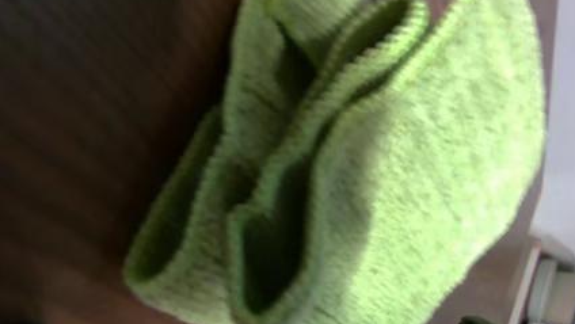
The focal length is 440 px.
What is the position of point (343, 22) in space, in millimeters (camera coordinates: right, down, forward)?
(15, -39, 127)

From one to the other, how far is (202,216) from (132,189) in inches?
0.78

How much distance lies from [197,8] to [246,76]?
0.069ft

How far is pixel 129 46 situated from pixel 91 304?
6.3cm

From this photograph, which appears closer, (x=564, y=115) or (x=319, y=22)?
(x=319, y=22)

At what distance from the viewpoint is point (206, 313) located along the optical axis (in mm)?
109

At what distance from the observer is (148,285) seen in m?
0.100

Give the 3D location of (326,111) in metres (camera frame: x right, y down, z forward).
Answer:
(0.009, -0.012, 0.104)

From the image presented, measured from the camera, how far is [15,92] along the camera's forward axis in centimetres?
8.0

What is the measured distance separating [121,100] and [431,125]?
0.078m

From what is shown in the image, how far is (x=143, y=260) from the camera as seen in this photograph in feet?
0.344

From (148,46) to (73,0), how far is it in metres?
0.020

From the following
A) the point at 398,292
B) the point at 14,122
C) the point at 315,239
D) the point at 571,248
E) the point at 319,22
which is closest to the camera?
the point at 14,122

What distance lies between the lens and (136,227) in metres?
0.110

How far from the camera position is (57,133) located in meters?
0.088

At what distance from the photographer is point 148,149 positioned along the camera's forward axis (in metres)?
0.108

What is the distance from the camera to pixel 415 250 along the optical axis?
140 millimetres

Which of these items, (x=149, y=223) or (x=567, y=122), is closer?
(x=149, y=223)

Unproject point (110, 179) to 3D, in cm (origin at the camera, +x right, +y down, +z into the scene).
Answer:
(-4.2, 0.4, 10.1)

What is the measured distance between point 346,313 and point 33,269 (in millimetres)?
83

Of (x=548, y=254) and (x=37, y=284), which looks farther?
(x=548, y=254)

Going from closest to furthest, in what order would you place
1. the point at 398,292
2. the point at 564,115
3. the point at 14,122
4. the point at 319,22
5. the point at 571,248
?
1. the point at 14,122
2. the point at 319,22
3. the point at 398,292
4. the point at 564,115
5. the point at 571,248

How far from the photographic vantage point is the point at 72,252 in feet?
0.314
